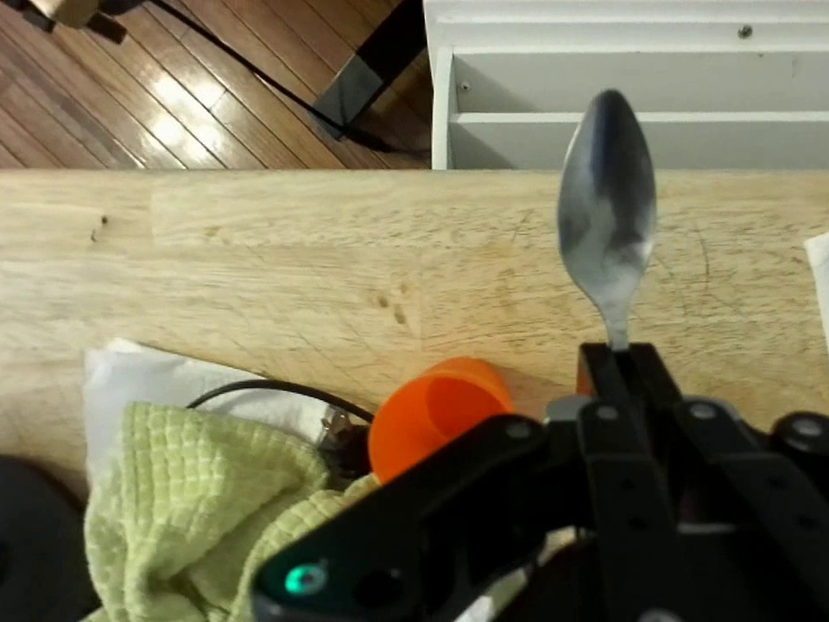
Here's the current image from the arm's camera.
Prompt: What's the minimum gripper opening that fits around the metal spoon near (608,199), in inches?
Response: 1.0 in

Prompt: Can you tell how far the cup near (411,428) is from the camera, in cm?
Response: The cup near (411,428) sits about 34.2 cm away.

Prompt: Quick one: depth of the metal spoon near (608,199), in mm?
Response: The metal spoon near (608,199) sits about 152 mm away.

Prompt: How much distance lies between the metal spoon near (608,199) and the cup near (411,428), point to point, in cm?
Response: Looks like 22.2 cm.

